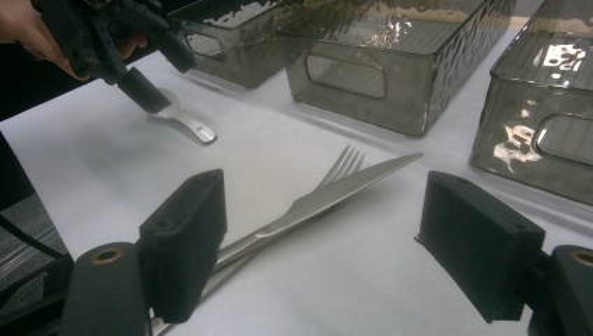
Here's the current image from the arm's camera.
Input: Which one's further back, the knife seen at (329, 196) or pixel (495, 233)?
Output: the knife seen at (329, 196)
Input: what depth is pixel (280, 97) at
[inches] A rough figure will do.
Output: 14 in
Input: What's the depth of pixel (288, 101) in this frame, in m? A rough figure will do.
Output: 0.34 m
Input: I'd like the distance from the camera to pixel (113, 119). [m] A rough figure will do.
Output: 0.38 m
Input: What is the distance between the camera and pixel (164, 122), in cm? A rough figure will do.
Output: 36 cm
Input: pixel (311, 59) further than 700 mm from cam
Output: no
